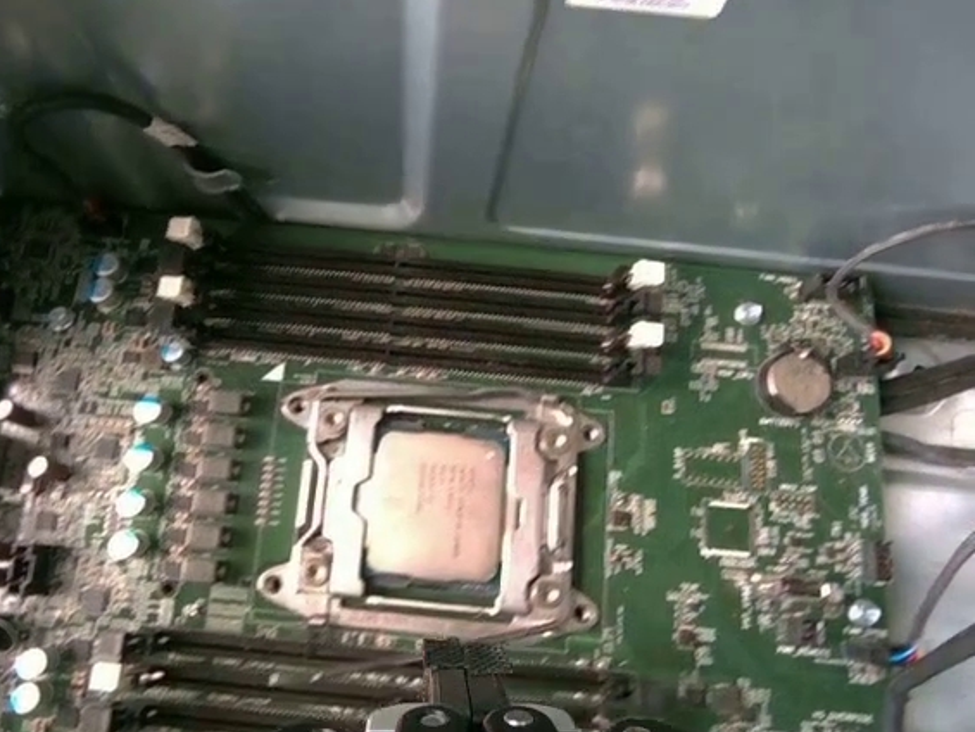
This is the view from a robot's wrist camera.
- depth to the chip near (432, 499): 0.206 m
- the chip near (432, 499) physical width: 0.043 m
